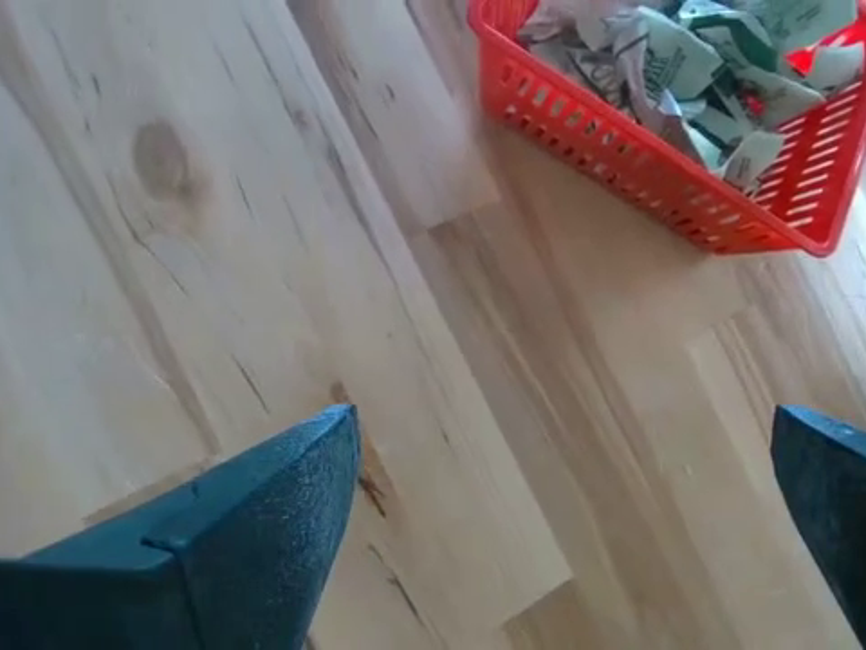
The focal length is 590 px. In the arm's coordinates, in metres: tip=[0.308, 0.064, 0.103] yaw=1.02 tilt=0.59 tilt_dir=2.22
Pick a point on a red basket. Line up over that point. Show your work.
Red basket: at (800, 190)
Spot straight below the gripper: (473, 433)
Error right in the image ≈ 0.126 m
Error up in the image ≈ 0.097 m
Image right, in the arm's axes = (cos(yaw), sin(yaw)) = (cos(1.02), sin(1.02)) = (0.523, 0.852)
Image up, in the arm's axes = (-sin(yaw), cos(yaw)) = (-0.852, 0.523)
Move = error right * image right + error up * image up = 0.126 * (0.523, 0.852) + 0.097 * (-0.852, 0.523) = (-0.017, 0.158) m
New position = tip + move = (0.308, 0.064) + (-0.017, 0.158) = (0.291, 0.222) m
Length of the move = sqrt((-0.017)^2 + 0.158^2) = 0.159 m
Already lined up (within 0.02 m)? 0.159 >= 0.02, so no
